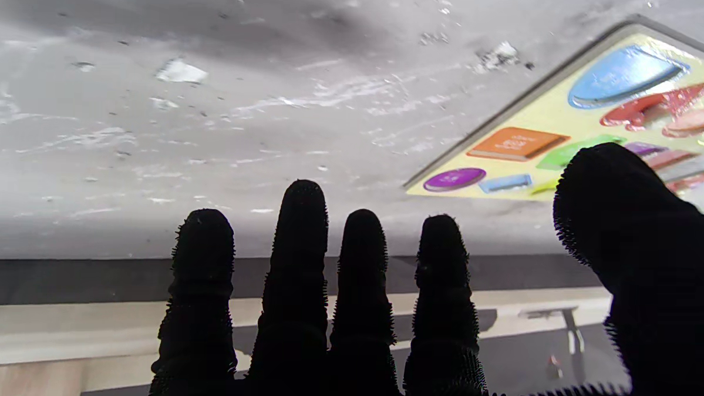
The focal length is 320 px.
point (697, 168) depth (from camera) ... 12.0 in
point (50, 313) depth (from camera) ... 14.3 in
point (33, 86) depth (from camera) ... 4.9 in
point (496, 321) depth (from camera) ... 28.6 in
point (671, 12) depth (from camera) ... 4.9 in
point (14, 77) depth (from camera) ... 4.7 in
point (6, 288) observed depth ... 13.8 in
